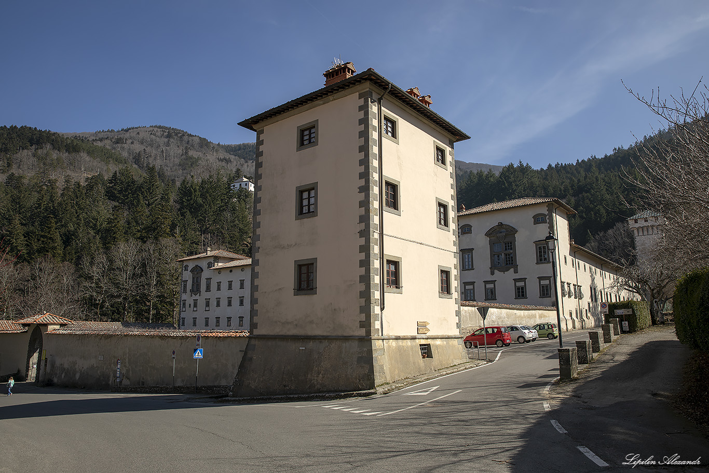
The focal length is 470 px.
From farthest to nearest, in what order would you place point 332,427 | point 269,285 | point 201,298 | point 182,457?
point 201,298 → point 269,285 → point 332,427 → point 182,457

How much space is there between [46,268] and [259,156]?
2307 inches

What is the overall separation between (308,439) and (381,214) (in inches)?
455

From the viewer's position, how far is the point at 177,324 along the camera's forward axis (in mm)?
79688

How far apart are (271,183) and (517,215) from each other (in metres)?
35.4

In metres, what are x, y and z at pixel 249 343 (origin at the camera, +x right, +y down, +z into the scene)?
(-4.87, 5.01, 21.91)

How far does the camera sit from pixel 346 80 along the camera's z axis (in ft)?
66.9

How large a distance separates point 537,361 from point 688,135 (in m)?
14.2

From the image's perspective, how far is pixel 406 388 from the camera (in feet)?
58.4

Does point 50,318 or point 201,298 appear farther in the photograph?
point 201,298

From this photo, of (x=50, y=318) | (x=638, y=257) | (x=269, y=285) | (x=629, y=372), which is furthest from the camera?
(x=638, y=257)

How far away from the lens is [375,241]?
63.1 feet

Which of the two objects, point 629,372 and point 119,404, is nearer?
point 629,372

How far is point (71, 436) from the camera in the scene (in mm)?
11469

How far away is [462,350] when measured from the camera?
79.1ft

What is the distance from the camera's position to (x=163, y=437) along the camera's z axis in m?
10.6

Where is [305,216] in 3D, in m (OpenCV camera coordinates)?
(-2.20, -0.92, 21.34)

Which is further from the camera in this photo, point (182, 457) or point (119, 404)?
point (119, 404)

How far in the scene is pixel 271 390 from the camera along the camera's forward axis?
20.2 meters

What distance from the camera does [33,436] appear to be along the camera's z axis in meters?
12.0

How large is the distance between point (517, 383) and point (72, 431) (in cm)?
1331

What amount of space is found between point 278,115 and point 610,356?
1846 centimetres

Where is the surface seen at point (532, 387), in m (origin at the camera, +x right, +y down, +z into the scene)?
(5.61, 4.74, 14.80)
